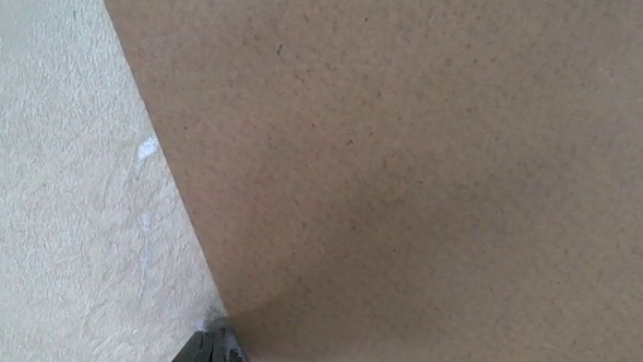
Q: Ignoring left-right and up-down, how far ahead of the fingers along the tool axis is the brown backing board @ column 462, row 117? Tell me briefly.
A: Around 1.1 centimetres forward.
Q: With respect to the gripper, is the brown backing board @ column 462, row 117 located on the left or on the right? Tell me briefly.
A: Easy: right.
